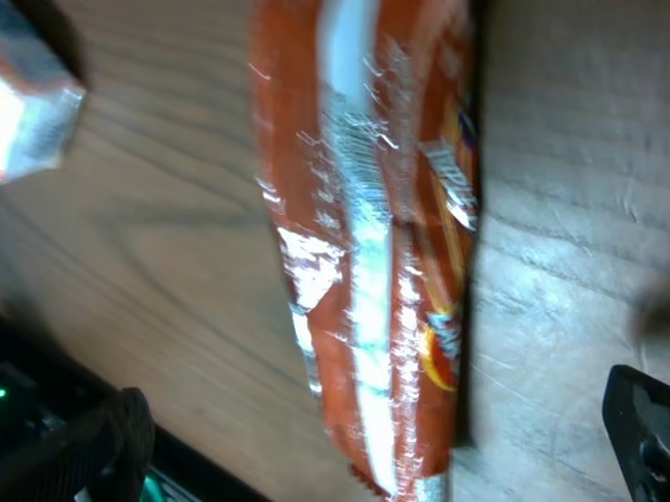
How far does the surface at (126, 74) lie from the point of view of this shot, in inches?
5.9
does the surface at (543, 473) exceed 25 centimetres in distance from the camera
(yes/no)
No.
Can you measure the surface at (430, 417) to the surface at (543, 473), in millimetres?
43
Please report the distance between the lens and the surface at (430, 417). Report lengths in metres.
0.123
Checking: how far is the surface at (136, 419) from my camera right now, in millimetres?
90
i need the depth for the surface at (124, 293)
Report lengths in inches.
9.2
